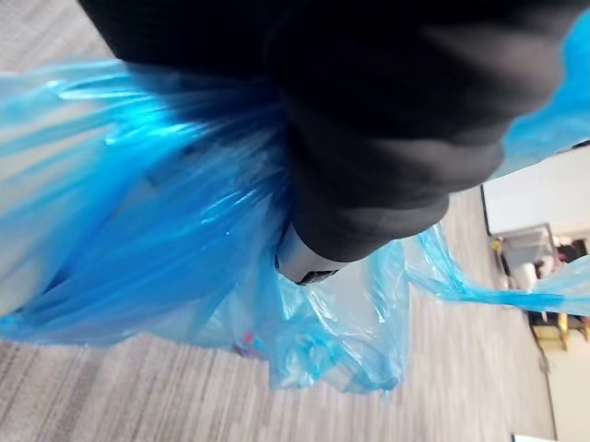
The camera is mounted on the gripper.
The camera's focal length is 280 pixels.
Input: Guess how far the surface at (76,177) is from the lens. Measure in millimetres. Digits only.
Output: 122
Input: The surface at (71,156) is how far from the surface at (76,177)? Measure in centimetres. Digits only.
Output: 1
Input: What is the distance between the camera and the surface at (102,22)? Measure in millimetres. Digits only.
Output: 88
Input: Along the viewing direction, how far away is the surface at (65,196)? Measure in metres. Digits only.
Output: 0.12
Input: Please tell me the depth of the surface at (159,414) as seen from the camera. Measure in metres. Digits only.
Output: 0.57
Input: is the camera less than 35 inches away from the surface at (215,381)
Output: yes
